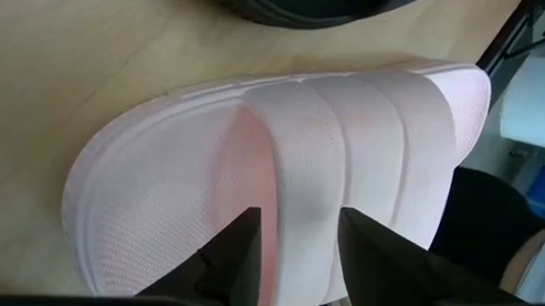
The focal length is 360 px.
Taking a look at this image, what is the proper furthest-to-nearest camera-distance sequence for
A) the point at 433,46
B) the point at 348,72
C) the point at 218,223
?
1. the point at 433,46
2. the point at 348,72
3. the point at 218,223

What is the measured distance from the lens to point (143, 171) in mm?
111

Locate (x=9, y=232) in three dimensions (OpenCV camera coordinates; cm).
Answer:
(-7.0, 2.1, 9.0)

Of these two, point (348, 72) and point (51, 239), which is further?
point (348, 72)

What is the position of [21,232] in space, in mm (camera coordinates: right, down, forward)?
(-68, 22, 93)

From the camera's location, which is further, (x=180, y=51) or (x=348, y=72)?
(x=348, y=72)

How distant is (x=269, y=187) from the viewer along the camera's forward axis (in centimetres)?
11.7

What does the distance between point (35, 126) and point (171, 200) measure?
47 mm

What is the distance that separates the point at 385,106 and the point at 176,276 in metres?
0.099

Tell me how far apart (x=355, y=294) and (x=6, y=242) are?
0.299 feet

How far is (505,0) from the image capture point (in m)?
0.250

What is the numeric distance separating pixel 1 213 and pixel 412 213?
0.142 m

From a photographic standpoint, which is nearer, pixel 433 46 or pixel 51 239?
pixel 51 239

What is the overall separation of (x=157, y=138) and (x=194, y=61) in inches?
1.06

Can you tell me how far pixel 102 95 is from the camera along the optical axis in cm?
9.6

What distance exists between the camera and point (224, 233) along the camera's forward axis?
0.265ft

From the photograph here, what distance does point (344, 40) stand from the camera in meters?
0.151

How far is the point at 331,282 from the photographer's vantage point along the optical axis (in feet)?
0.447

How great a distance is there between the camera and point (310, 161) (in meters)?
0.111

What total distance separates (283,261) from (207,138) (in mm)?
48

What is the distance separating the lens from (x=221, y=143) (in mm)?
124

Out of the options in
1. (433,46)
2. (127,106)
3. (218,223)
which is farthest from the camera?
(433,46)

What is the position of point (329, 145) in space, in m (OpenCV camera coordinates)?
(0.018, -0.002, 0.115)
